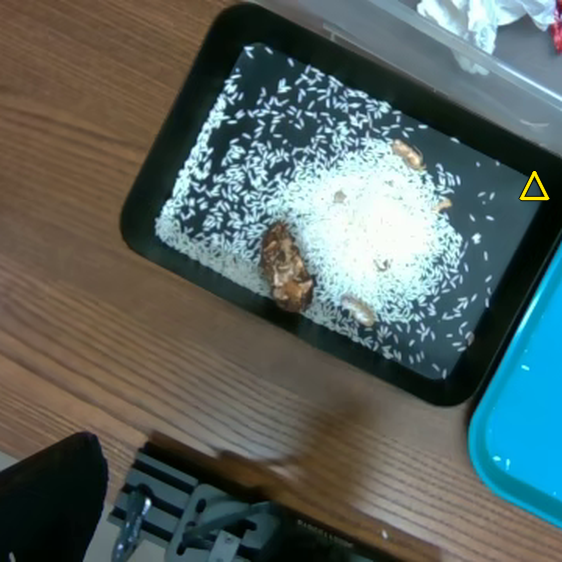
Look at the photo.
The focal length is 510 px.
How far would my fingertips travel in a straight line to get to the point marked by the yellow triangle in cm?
32.3
